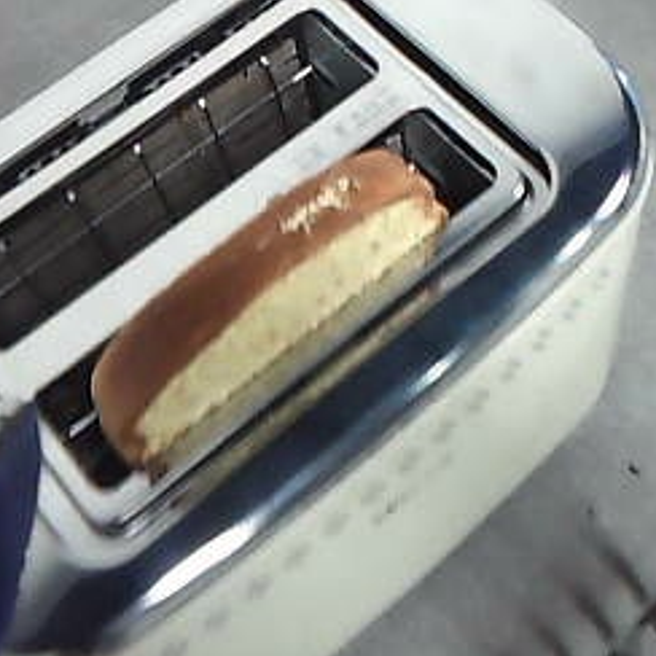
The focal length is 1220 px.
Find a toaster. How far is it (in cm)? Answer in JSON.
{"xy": [194, 587], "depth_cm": 30.5}
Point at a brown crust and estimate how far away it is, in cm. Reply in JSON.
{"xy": [310, 216], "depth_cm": 29.2}
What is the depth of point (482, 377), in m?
0.340
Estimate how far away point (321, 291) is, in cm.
30.3
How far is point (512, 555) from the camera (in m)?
0.475
